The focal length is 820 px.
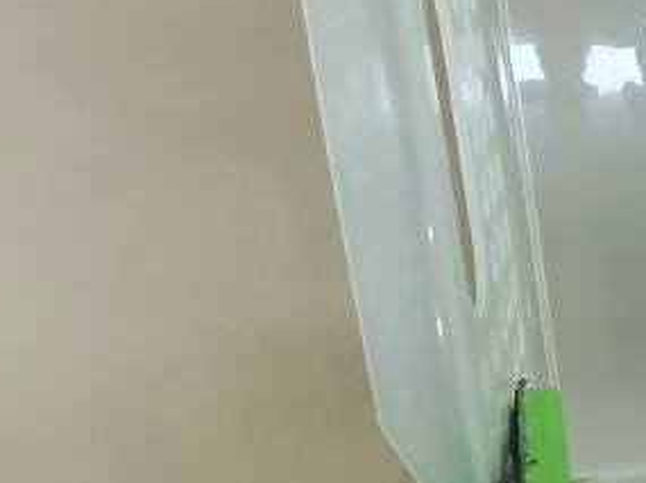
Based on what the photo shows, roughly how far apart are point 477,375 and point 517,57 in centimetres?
9.3

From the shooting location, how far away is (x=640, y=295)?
0.183m

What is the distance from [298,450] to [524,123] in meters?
0.114

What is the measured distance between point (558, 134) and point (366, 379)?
0.084m

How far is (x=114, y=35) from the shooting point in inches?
8.64

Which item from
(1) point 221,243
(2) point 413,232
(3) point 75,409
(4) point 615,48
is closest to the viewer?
(2) point 413,232

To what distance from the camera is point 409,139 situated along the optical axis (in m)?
0.096

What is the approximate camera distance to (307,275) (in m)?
0.216

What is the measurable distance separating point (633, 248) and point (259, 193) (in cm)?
9.6

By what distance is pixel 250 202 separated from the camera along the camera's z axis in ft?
0.711

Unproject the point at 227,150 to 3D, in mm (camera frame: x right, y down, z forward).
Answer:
(-25, -24, 215)

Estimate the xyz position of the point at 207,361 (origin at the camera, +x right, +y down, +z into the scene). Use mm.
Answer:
(-34, 35, 235)

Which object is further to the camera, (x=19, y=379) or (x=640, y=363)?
(x=19, y=379)

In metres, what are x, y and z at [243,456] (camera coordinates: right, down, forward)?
(-0.025, 0.064, 0.239)

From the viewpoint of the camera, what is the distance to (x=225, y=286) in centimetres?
22.6

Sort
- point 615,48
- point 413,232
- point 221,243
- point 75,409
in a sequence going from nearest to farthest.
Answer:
point 413,232 < point 615,48 < point 221,243 < point 75,409

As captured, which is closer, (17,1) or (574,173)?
(574,173)

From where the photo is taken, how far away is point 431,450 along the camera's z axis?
10.1cm

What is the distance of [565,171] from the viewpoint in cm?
18.0

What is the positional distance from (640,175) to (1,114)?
186mm

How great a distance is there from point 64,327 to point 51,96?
71mm

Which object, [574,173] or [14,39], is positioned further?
[14,39]

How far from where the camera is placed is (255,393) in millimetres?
232
